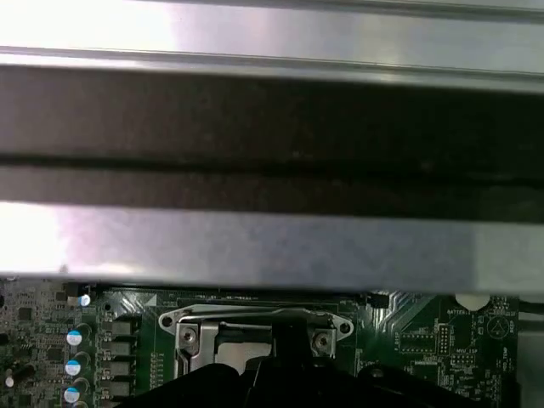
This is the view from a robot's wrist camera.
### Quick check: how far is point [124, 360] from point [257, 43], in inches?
Approximately 7.6 in.

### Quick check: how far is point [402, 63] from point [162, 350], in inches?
Approximately 8.5 in.

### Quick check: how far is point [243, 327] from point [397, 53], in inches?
Approximately 7.3 in.

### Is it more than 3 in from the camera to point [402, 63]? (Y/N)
Y

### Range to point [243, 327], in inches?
6.8 in, roughly.

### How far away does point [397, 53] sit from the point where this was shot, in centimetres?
Estimated at 20.6 cm.

